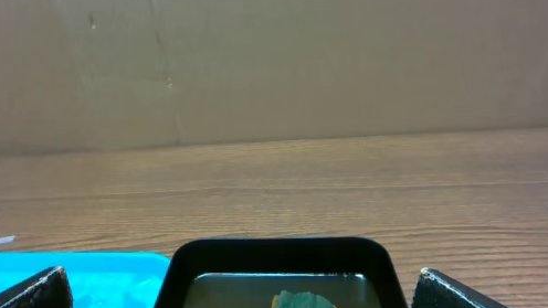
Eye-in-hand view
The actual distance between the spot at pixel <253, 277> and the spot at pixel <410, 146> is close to 37.2 cm.
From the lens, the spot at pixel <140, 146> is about 65.5 cm away.
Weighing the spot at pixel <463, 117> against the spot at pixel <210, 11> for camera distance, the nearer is the spot at pixel <210, 11>.
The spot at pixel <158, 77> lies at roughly 59.3 cm from the camera.
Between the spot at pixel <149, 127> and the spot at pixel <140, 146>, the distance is 4.5 cm.
